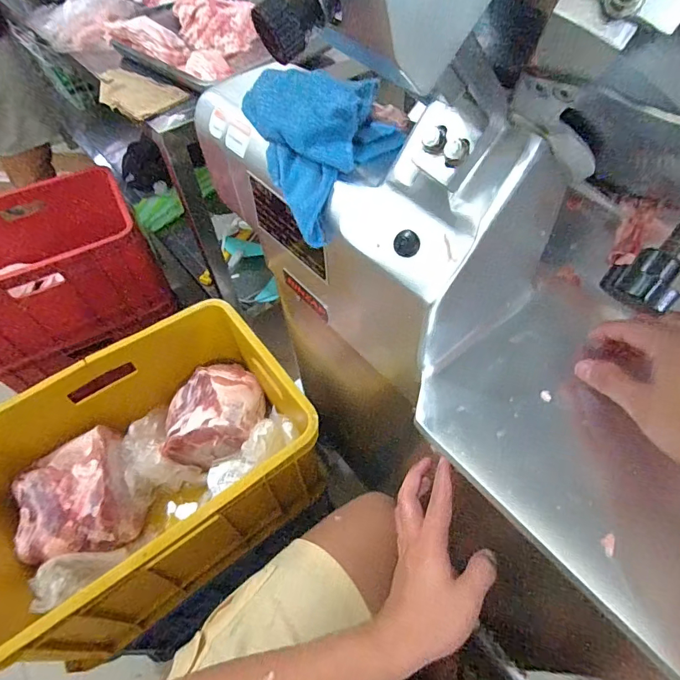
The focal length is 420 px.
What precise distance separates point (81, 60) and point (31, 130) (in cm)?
34.1

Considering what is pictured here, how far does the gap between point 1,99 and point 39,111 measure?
10.3 centimetres

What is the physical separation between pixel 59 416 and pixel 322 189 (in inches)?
26.40

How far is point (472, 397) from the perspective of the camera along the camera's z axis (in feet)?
1.175

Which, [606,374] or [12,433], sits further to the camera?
[12,433]

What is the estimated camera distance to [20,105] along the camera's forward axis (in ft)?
3.710

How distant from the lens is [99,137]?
2.074m

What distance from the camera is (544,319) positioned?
1.340ft

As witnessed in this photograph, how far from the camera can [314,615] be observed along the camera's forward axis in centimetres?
47.4

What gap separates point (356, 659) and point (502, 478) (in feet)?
0.610

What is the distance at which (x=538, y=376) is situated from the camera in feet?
1.215

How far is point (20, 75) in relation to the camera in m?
1.103

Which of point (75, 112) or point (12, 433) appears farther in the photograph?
point (75, 112)

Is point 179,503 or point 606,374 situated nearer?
point 606,374

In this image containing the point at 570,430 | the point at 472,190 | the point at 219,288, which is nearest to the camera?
the point at 472,190

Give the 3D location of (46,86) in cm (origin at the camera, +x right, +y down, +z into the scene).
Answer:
(-123.8, -107.0, 178.3)

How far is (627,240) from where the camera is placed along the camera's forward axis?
1.336 ft

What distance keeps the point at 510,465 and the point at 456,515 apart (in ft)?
1.810

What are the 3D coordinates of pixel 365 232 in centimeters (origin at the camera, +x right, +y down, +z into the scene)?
(2.1, -8.7, 34.4)

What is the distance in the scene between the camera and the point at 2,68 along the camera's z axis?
1.053 m

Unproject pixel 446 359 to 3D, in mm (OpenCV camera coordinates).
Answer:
(94, 17, 374)

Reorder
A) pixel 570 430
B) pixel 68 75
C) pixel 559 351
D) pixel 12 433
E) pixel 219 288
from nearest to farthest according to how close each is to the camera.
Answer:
pixel 570 430 → pixel 559 351 → pixel 12 433 → pixel 219 288 → pixel 68 75

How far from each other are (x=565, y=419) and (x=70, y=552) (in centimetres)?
76.1
